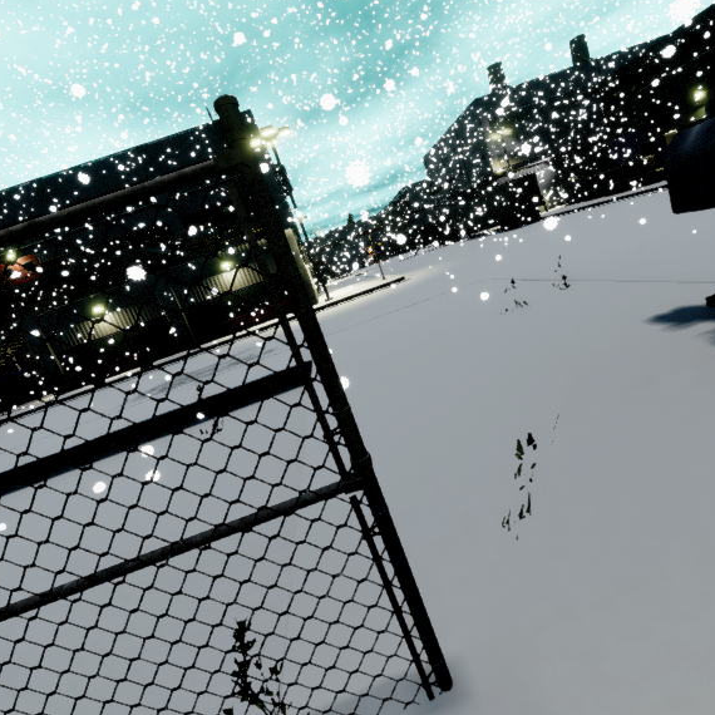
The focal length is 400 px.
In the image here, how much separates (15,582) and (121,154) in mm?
33977

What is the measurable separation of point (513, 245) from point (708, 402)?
2040 centimetres

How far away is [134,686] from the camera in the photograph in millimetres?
2244

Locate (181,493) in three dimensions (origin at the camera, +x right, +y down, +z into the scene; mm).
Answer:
(-2303, 1778, 5396)

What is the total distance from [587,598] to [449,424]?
6.29ft

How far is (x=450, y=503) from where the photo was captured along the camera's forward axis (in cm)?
252

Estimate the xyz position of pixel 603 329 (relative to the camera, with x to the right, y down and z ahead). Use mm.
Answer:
(2718, -313, 4332)

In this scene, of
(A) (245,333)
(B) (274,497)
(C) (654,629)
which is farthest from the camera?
(A) (245,333)

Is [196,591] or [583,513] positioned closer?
[583,513]

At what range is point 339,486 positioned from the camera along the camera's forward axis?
1.30m

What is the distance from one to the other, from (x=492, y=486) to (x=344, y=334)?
312 inches

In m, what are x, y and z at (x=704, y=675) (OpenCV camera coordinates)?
(1.10, 1.01, 1.28)

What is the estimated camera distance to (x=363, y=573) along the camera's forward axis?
2.21m

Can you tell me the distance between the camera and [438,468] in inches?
114

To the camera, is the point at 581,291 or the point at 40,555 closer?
the point at 40,555

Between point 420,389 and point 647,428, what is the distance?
7.71 feet

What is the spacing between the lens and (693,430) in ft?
7.66

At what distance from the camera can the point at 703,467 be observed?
6.72ft

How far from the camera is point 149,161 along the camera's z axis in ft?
99.0

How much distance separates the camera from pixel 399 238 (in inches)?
286

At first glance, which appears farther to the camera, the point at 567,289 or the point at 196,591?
the point at 567,289

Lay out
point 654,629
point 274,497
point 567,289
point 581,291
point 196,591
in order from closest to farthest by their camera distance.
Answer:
point 654,629, point 196,591, point 274,497, point 581,291, point 567,289

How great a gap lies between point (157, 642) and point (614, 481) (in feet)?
9.28
